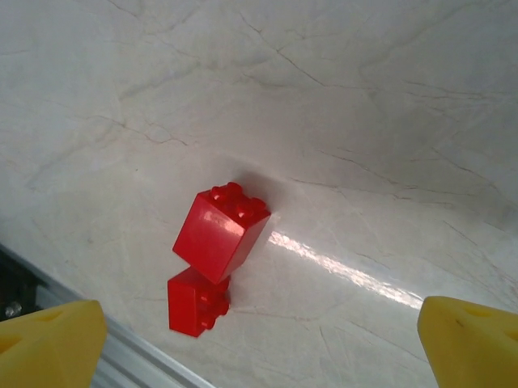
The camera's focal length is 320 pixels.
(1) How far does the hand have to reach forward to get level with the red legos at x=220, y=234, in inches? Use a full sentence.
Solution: Along where the gripper points, the separation between its tips and the red legos at x=220, y=234 is 2.5 inches.
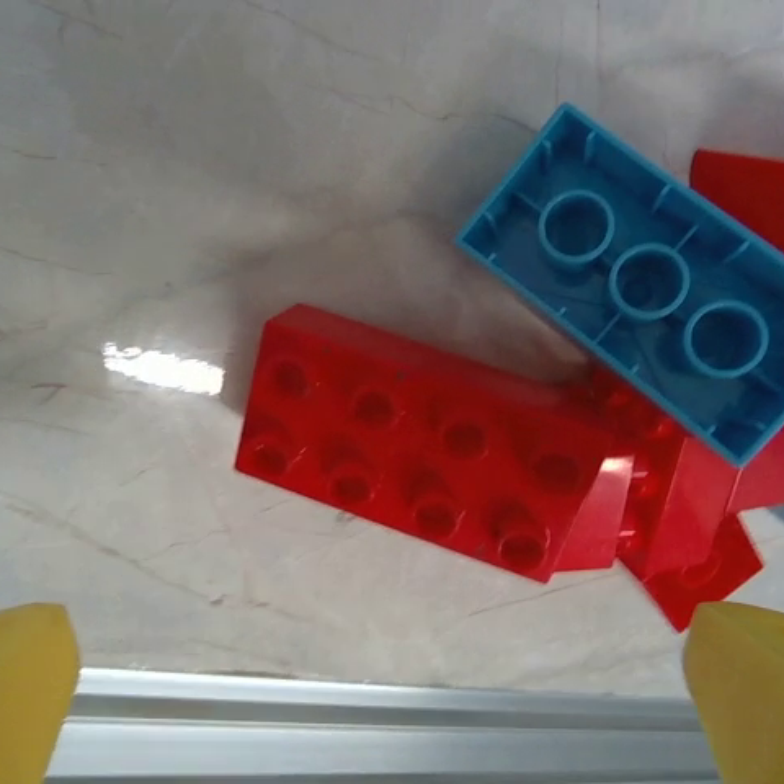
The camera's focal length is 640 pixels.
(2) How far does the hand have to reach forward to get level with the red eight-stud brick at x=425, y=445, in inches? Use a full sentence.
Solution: Along where the gripper points, the separation between its tips and the red eight-stud brick at x=425, y=445 is 1.2 inches.
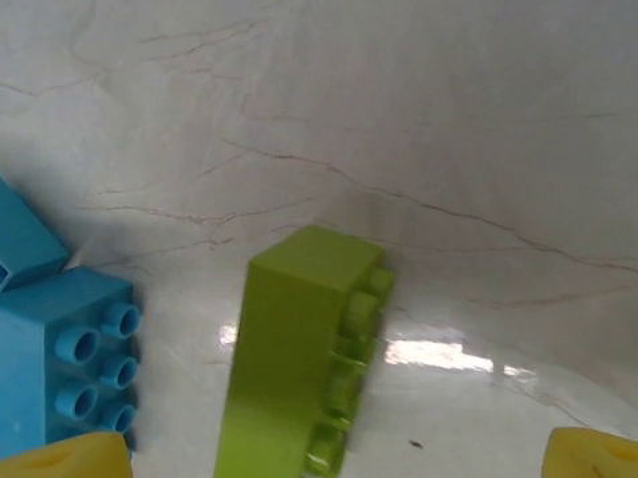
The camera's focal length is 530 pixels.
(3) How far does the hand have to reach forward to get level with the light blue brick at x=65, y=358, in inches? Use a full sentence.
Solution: Along where the gripper points, the separation between its tips and the light blue brick at x=65, y=358 is 1.3 inches.
